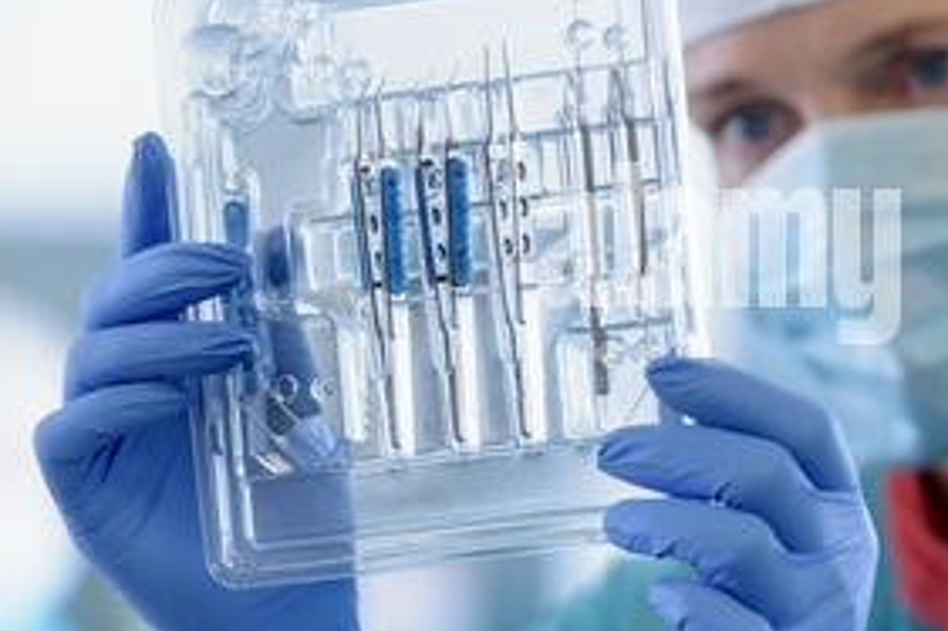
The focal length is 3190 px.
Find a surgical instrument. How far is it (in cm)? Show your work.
Pixel: (514, 258)
Opposite edges: (504, 45), (531, 440)
Apparent size = sqrt((531 - 504)**2 + (440 - 45)**2) = 396 px
True size ~ 12.2 cm
Depth = focal length * true size / apparent size = 3190 * 12.2 / 396 = 98.3 cm
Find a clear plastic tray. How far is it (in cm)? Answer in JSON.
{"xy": [430, 241], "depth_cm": 97.7}
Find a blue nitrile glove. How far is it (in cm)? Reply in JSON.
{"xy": [156, 487], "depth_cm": 102.9}
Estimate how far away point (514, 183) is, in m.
0.982
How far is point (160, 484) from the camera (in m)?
1.029
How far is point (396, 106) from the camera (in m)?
0.993
